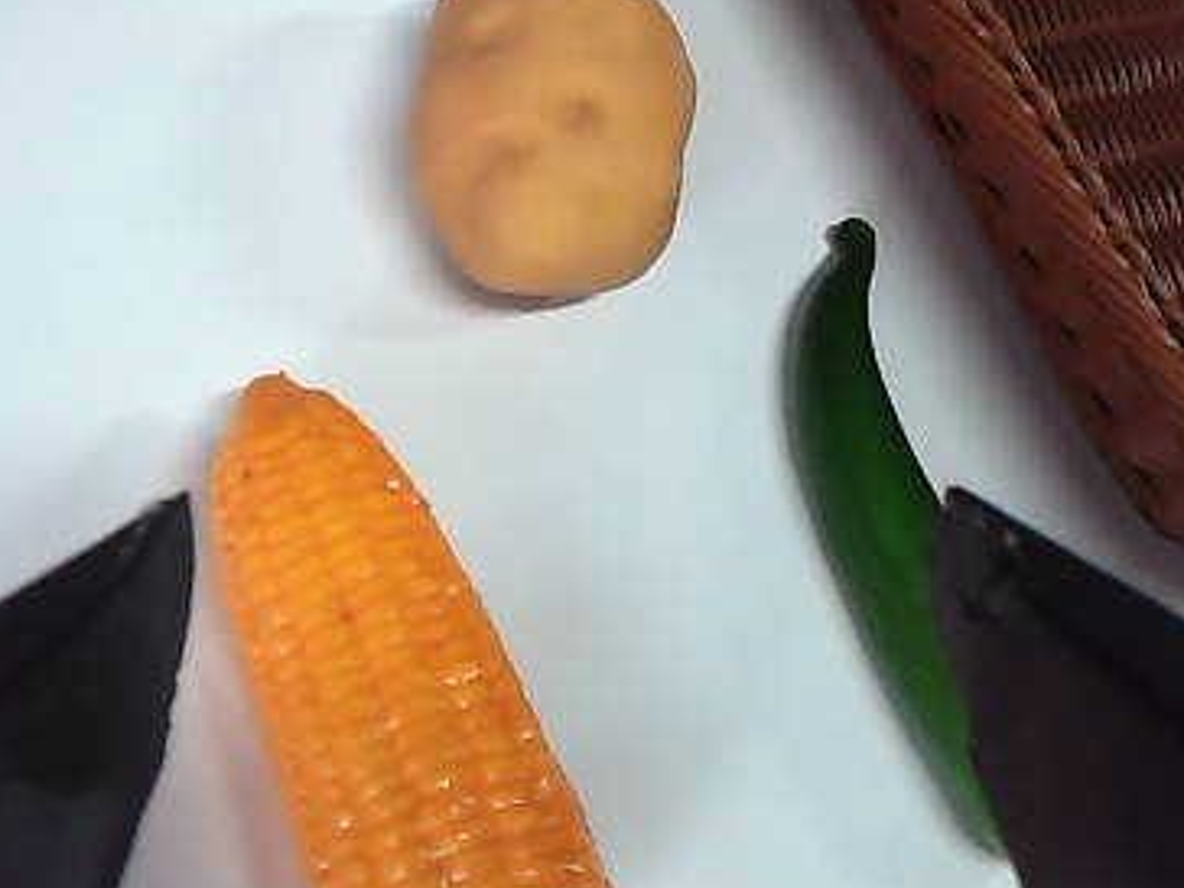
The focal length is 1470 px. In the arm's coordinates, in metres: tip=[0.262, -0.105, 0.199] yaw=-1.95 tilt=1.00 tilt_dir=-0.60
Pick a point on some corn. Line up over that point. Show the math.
Corn: at (414, 713)
Spot straight below the gripper: (298, 869)
Gap right in the picture: about 0.014 m
Gap up in the picture: about 0.022 m
Picture right, in the arm's axes = (cos(yaw), sin(yaw)) = (cos(-1.95), sin(-1.95)) = (-0.370, -0.929)
Picture up, in the arm's axes = (-sin(yaw), cos(yaw)) = (0.929, -0.370)
Move = gap right * picture right + gap up * picture up = 0.014 * (-0.370, -0.929) + 0.022 * (0.929, -0.370) = (0.015, -0.021) m
New position = tip + move = (0.262, -0.105) + (0.015, -0.021) = (0.277, -0.126) m
Distance to move = sqrt(0.015^2 + (-0.021)^2) = 0.026 m
Lined up to begin with (within 0.02 m)? 0.026 >= 0.02, so no
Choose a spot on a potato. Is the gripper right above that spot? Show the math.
Potato: at (548, 115)
Spot straight below the gripper: (298, 869)
Gap right in the picture: about 0.033 m
Gap up in the picture: about 0.143 m
Picture right, in the arm's axes = (cos(yaw), sin(yaw)) = (cos(-1.95), sin(-1.95)) = (-0.370, -0.929)
Picture up, in the arm's axes = (-sin(yaw), cos(yaw)) = (0.929, -0.370)
Move = gap right * picture right + gap up * picture up = 0.033 * (-0.370, -0.929) + 0.143 * (0.929, -0.370) = (0.121, -0.084) m
New position = tip + move = (0.262, -0.105) + (0.121, -0.084) = (0.383, -0.189) m
Distance to move = sqrt(0.121^2 + (-0.084)^2) = 0.147 m
Lined up (within 0.02 m)? 0.147 >= 0.02, so no
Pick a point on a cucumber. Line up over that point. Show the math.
Cucumber: at (883, 518)
Spot straight below the gripper: (298, 869)
Gap right in the picture: about 0.126 m
Gap up in the picture: about 0.085 m
Picture right, in the arm's axes = (cos(yaw), sin(yaw)) = (cos(-1.95), sin(-1.95)) = (-0.370, -0.929)
Picture up, in the arm's axes = (-sin(yaw), cos(yaw)) = (0.929, -0.370)
Move = gap right * picture right + gap up * picture up = 0.126 * (-0.370, -0.929) + 0.085 * (0.929, -0.370) = (0.032, -0.149) m
New position = tip + move = (0.262, -0.105) + (0.032, -0.149) = (0.294, -0.254) m
Distance to move = sqrt(0.032^2 + (-0.149)^2) = 0.152 m
Lined up to begin with (within 0.02 m)? 0.152 >= 0.02, so no
